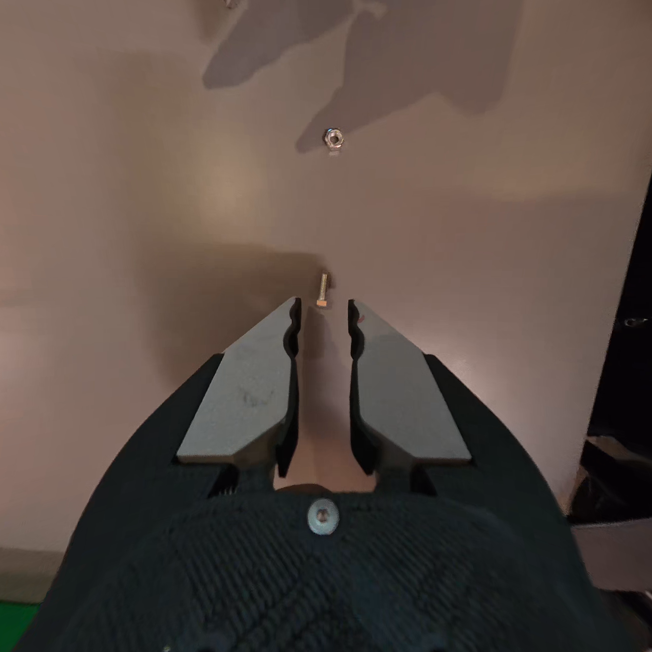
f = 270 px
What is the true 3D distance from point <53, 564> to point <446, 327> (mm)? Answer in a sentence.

A string stretched from point <53, 564> to point <446, 327> would measure 331 mm.

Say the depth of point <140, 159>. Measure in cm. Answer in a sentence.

In camera coordinates, point <140, 159> has a depth of 16.0 cm.

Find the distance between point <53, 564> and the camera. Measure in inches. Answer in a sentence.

Relative to the camera, point <53, 564> sits at a depth of 7.9 in.

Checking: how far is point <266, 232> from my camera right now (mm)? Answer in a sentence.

Seen from the camera, point <266, 232> lies at a depth of 169 mm.

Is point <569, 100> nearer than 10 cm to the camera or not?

No.

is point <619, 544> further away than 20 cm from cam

Yes.

